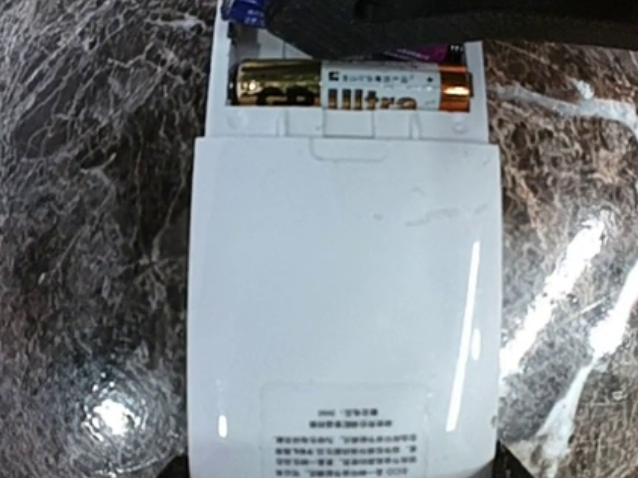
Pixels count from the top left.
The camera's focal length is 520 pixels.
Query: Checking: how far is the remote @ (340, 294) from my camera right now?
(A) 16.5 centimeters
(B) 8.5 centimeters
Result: (B) 8.5 centimeters
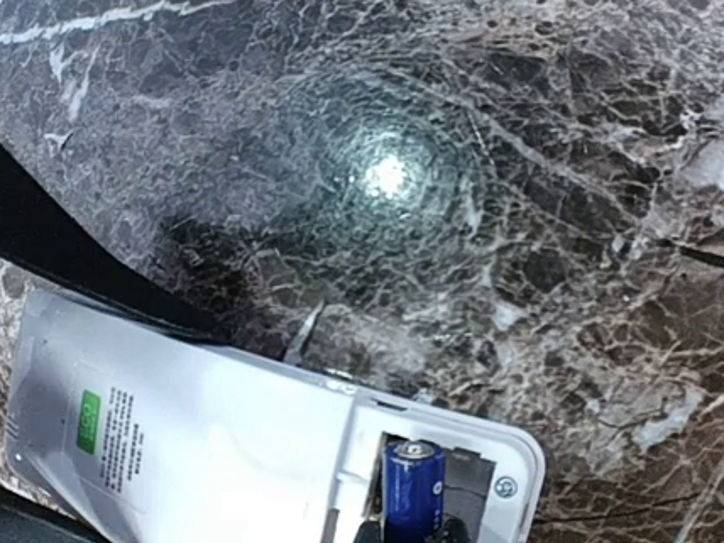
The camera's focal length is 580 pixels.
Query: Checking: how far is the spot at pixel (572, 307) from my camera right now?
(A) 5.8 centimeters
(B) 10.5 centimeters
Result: (B) 10.5 centimeters
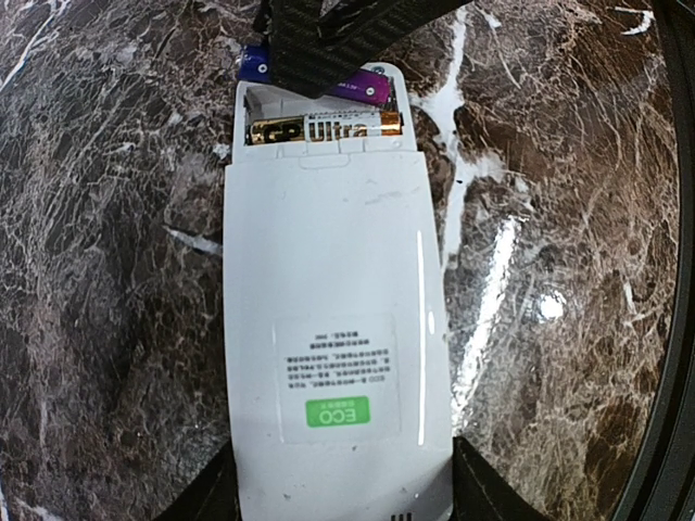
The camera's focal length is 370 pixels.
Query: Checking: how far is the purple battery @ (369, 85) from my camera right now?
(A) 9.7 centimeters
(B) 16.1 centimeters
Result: (A) 9.7 centimeters
